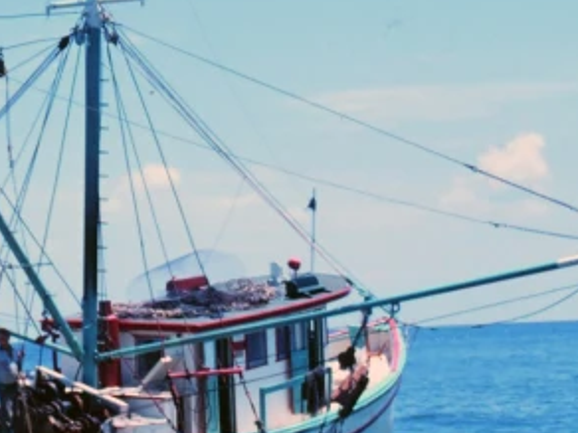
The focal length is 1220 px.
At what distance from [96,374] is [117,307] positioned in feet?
9.35

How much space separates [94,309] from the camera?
1846 centimetres

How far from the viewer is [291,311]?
2036 cm

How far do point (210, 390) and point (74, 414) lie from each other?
2.58 meters

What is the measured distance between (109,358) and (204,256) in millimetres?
3839

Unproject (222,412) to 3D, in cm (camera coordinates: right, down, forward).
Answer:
(-108, 321, 1997)

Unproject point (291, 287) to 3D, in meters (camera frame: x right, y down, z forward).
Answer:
(0.04, 1.25, 21.48)

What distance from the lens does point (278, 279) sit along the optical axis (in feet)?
73.5

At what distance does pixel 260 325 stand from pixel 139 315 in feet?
10.7

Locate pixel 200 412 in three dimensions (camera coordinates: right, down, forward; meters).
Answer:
(-1.41, 3.16, 19.57)

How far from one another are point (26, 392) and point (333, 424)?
6102mm

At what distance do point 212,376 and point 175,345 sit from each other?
7.31 ft

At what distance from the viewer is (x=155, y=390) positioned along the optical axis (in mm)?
19040

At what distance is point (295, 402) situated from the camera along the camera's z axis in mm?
21922

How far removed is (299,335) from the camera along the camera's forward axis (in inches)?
864

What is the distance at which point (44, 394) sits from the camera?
17903 mm

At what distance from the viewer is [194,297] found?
2092 centimetres

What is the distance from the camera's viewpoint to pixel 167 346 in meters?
18.6
